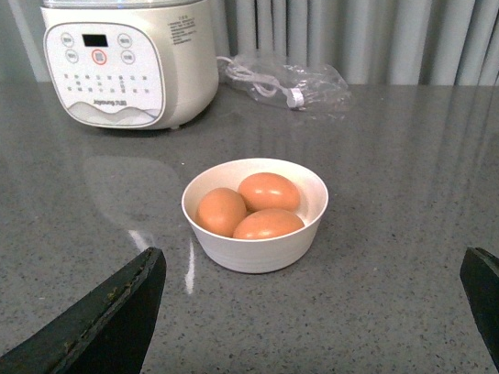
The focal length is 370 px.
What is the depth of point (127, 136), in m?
0.515
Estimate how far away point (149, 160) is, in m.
0.453
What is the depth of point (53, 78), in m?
0.463
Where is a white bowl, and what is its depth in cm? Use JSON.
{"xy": [269, 254], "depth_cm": 26.6}
